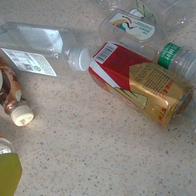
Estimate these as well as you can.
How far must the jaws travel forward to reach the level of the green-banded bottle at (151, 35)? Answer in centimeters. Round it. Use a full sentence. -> In the pointing direction, the distance still to close between the jaws and the green-banded bottle at (151, 35) is 22cm.
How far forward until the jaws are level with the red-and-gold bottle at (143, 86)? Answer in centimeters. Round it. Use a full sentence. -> The forward offset of the red-and-gold bottle at (143, 86) from the gripper's fingertips along the gripper's axis is 15cm.
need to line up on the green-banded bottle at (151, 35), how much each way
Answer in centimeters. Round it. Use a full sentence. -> Lining the jaws up with the green-banded bottle at (151, 35) requires a translation of 5cm right and 2cm up.
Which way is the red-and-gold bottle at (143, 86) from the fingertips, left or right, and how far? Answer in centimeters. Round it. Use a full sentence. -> The arm's lateral step to align the jaws with the red-and-gold bottle at (143, 86) is 4cm right.
